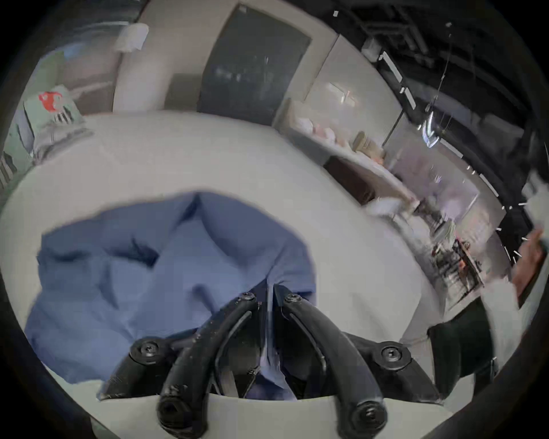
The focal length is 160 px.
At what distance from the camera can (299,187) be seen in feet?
1.758

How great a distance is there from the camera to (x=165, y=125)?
0.557 metres

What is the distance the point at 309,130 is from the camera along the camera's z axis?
239.4 centimetres

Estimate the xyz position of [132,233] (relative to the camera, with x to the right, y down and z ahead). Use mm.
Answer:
(-205, 20, 175)

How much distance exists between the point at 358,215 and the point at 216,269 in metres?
0.563

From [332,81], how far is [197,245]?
3.695m

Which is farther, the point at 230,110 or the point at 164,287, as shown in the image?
the point at 230,110

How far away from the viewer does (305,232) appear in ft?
1.197

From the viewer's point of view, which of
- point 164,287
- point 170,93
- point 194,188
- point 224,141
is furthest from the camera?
point 170,93

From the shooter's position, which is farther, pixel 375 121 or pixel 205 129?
pixel 375 121

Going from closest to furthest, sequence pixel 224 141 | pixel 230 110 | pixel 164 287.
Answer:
pixel 164 287, pixel 224 141, pixel 230 110

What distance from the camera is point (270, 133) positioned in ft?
3.514

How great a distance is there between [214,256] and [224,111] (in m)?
2.779

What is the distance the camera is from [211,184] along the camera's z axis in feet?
1.180

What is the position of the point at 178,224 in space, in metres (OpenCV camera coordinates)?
(-0.153, 0.008, 0.229)

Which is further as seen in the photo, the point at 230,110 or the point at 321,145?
the point at 230,110

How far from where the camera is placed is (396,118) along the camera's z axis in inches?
140.22

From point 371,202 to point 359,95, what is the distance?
10.169 ft

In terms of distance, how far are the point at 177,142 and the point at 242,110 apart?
2.417m

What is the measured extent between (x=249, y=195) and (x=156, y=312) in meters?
0.310

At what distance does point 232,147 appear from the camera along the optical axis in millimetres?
586

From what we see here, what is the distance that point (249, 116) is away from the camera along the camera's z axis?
7.999 feet

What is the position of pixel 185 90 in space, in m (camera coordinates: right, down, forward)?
(-0.947, -1.371, 1.190)
